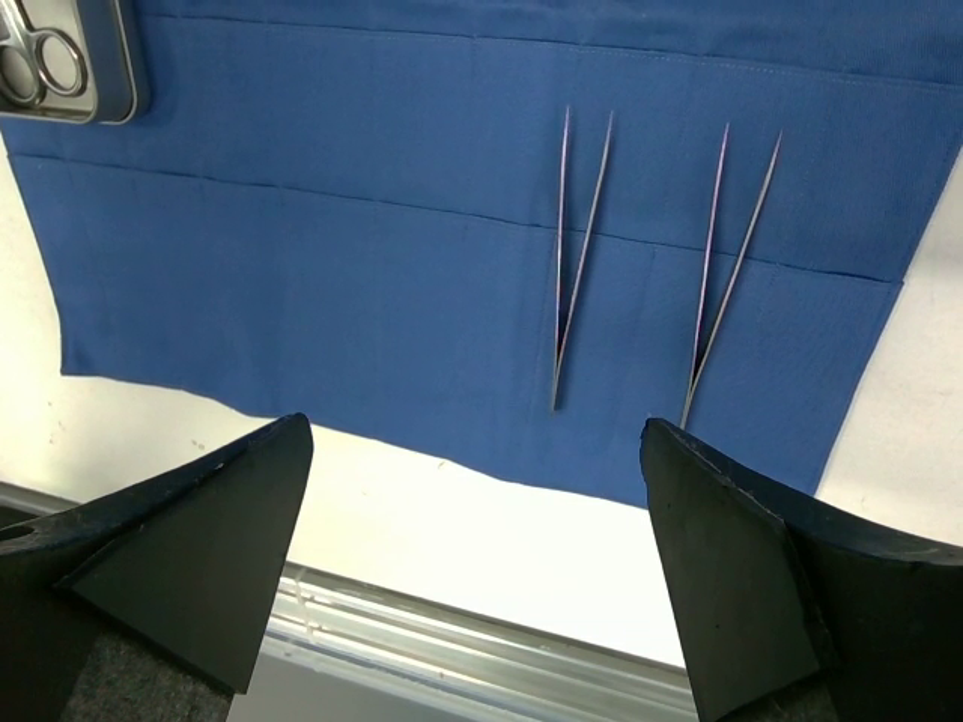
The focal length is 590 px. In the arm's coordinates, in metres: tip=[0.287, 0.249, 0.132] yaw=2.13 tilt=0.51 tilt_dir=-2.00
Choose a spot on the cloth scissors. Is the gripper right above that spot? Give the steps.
Cloth scissors: pixel (38, 71)
Going straight down, the gripper lands at: (565, 285)
Gap right in the picture ≈ -0.253 m
Gap up in the picture ≈ 0.084 m
Picture right, in the arm's axes = (cos(yaw), sin(yaw)) = (cos(2.13), sin(2.13)) = (-0.531, 0.848)
Picture up, in the arm's axes = (-sin(yaw), cos(yaw)) = (-0.848, -0.531)
Move = gap right × picture right + gap up × picture up = -0.253 × (-0.531, 0.848) + 0.084 × (-0.848, -0.531) = (0.063, -0.259) m
New position = tip + move = (0.287, 0.249) + (0.063, -0.259) = (0.350, -0.010) m
Distance to move = √(0.063² + (-0.259)²) = 0.267 m
Lined up (within 0.02 m)? 0.267 ≥ 0.02, so no
